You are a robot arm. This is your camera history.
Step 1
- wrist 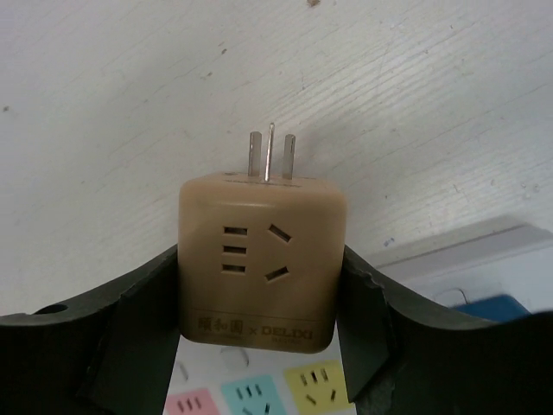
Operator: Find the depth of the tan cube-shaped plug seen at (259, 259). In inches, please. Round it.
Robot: ~4 in
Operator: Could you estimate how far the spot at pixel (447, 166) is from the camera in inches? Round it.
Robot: ~7 in
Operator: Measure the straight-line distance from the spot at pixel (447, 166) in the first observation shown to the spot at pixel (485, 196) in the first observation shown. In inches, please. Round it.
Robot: ~1 in
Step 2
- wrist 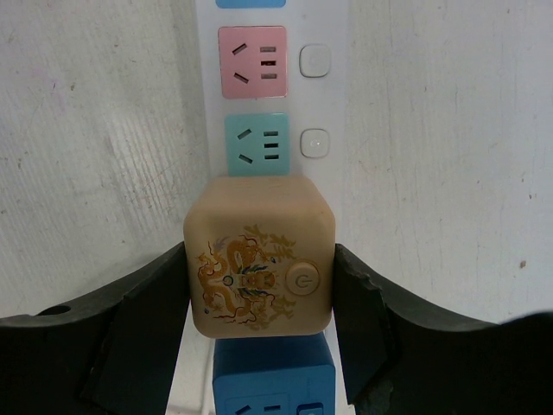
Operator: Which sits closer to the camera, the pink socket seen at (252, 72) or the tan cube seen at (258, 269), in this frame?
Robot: the tan cube
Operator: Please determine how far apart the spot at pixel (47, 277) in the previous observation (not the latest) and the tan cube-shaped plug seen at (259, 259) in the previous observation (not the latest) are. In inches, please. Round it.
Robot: ~8 in
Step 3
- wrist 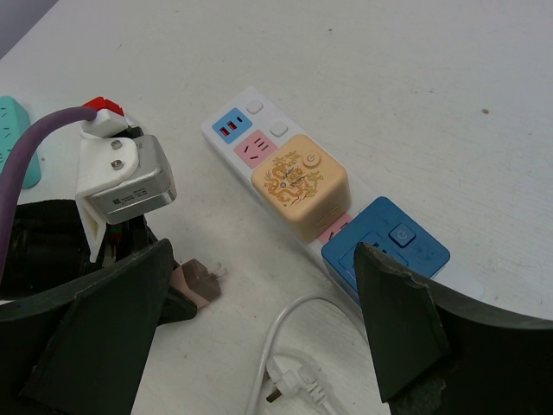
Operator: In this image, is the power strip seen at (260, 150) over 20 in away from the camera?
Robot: no
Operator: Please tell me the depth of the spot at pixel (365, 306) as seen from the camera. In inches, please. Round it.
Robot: ~5 in
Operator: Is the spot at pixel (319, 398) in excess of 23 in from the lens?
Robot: no
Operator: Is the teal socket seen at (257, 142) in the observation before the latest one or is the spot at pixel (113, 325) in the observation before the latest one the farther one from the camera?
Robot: the teal socket seen at (257, 142) in the observation before the latest one
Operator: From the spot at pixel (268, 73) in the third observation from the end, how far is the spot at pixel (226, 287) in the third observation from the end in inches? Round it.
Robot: ~5 in
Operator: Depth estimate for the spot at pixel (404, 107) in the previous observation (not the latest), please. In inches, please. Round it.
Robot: ~8 in
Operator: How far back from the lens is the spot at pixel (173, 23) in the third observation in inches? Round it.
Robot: ~20 in
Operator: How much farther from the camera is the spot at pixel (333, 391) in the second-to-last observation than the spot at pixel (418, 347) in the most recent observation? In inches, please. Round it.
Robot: 3 in
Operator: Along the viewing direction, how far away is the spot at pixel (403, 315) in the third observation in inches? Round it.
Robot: ~4 in
